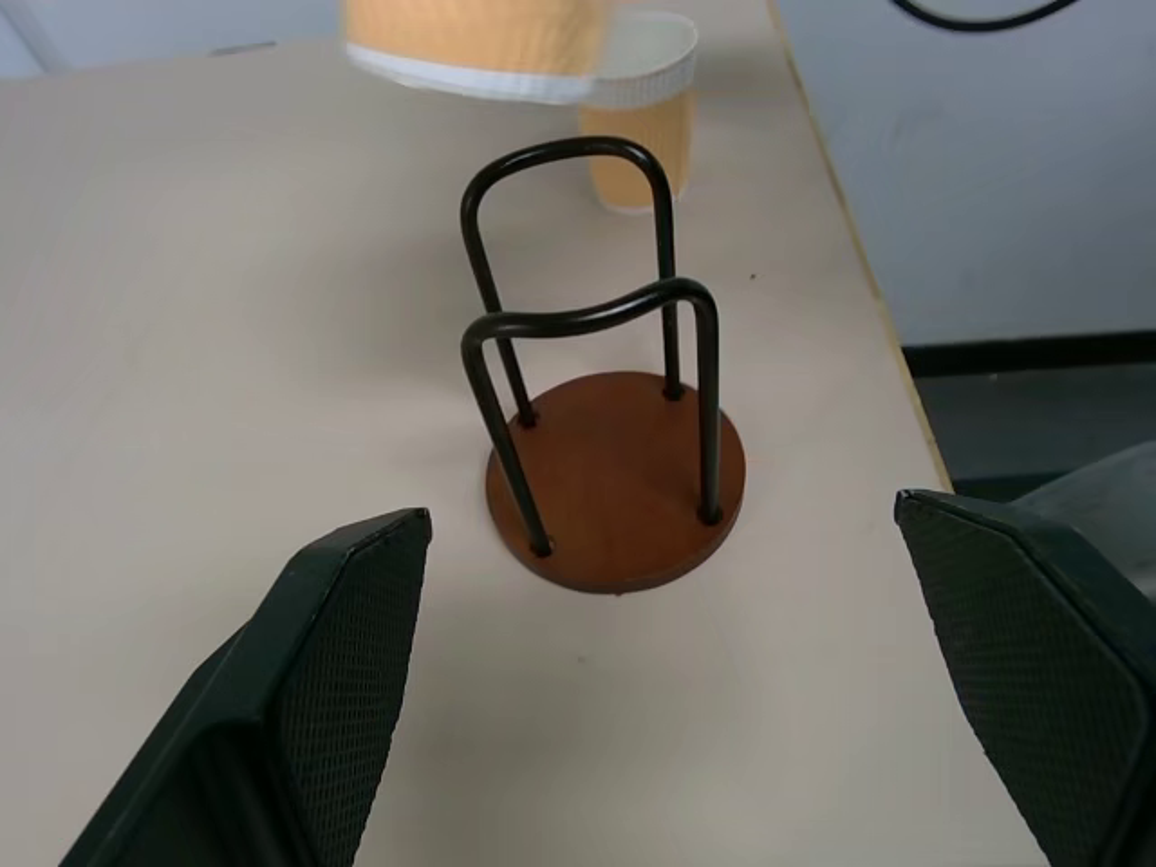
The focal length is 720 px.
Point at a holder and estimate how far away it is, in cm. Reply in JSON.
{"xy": [607, 438], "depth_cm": 27.8}
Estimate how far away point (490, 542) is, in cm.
26.2
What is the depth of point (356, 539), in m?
0.08
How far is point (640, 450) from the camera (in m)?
0.27
